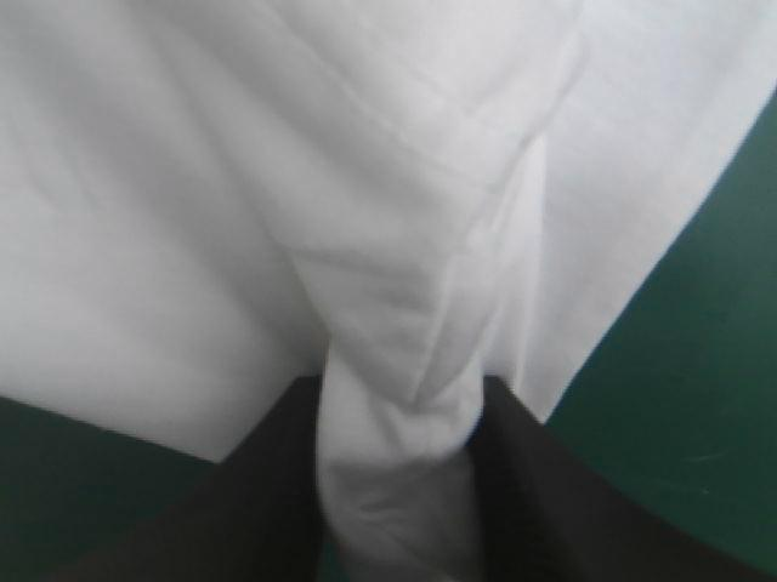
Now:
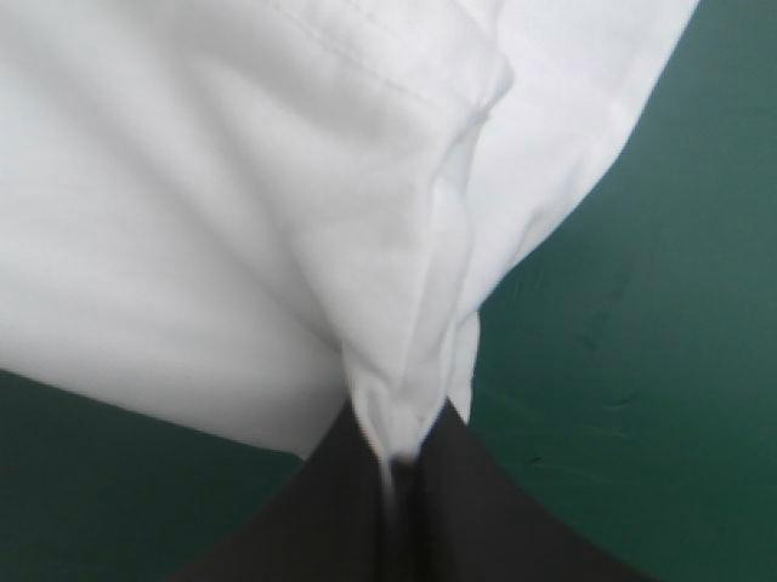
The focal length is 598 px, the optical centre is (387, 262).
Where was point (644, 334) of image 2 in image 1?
[756, 381]
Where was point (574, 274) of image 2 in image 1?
[668, 300]
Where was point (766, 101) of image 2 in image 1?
out of view
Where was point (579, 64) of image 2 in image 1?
out of view
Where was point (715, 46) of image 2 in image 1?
out of view
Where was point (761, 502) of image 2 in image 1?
out of view
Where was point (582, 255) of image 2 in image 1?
[682, 274]
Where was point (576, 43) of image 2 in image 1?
out of view
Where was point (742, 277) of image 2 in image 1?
out of view
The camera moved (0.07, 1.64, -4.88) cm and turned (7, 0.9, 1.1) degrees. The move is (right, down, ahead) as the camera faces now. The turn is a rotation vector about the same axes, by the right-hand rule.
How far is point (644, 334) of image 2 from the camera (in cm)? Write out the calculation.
Match in image 1: (756, 381)
Lens distortion: small
With the camera's turn undone = (756, 381) rotated by (-7, -0.9, -1.1) degrees = (758, 450)
Parallax in y = 450 − 334 = 116 px
Pixels from centre = 450 − 262 = 188 px
Depth = (focal length × move down − pixels from centre × move ahead) ÷ parallax = (598 × 1.64 − 188 × (-4.88)) ÷ 116 = (980.72 − (-917.44)) ÷ 116 = 1898.16 ÷ 116 = 16.4 cm
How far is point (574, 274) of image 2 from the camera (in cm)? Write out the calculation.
Match in image 1: (668, 300)
Lens distortion: small
With the camera's turn undone = (668, 300) rotated by (-7, -0.9, -1.1) degrees = (662, 368)
Parallax in y = 368 − 274 = 94 px
Pixels from centre = 368 − 262 = 106 px
Depth = (focal length × move down − pixels from centre × move ahead) ÷ parallax = (598 × 1.64 − 106 × (-4.88)) ÷ 94 = (980.72 − (-517.28)) ÷ 94 = 1498 ÷ 94 = 15.9 cm
